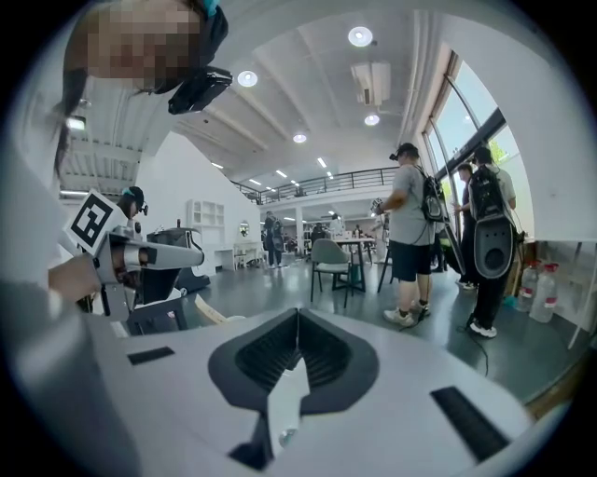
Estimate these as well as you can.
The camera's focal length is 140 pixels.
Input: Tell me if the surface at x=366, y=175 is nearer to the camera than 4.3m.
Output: no
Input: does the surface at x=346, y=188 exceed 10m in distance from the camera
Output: no
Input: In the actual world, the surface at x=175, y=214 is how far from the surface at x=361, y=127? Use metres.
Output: 7.78m or so.
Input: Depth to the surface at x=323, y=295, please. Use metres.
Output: It's roughly 1.90m from the lens.
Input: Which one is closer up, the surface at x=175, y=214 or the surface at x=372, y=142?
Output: It looks like the surface at x=175, y=214 is nearer.
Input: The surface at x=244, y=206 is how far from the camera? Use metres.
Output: About 4.73m.
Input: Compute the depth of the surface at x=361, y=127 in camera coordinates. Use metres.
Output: Close to 5.24m.
